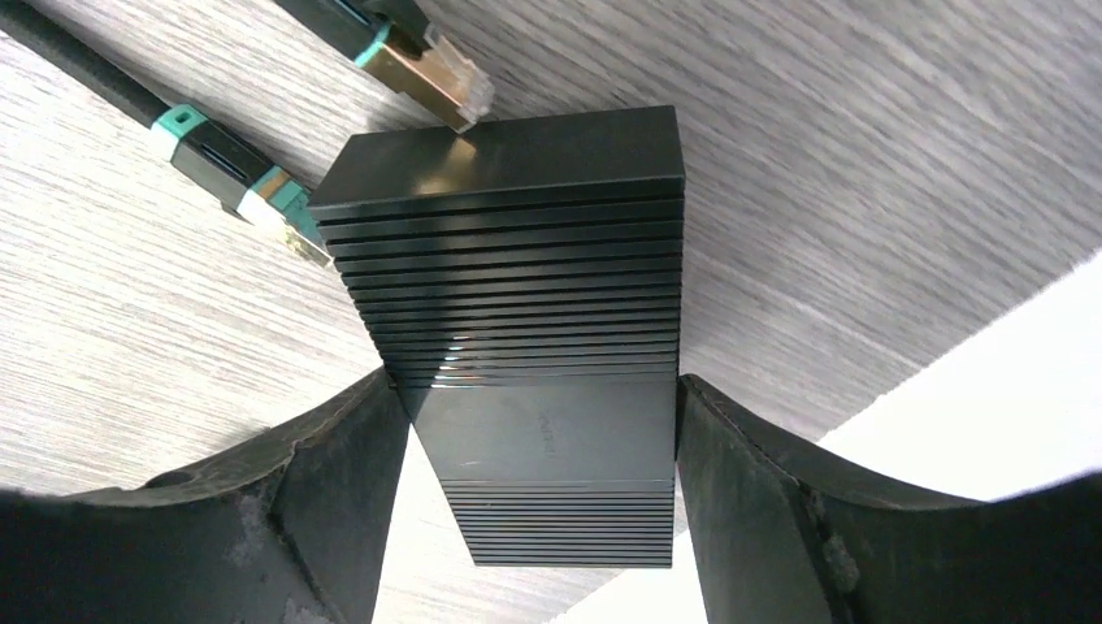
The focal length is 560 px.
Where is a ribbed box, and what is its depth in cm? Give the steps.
Pixel: (520, 338)
Endpoints: (372, 337), (679, 337)
Size in the image = 679 - 372 = 307 px
True size ≈ 6.7 cm
Distance = focal length × true size / size in the image = 560 × 6.7 / 307 = 12.2 cm
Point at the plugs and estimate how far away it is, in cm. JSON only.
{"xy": [434, 72], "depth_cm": 10.4}
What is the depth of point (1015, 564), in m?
0.04
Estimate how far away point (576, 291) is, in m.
0.11
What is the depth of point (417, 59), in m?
0.10
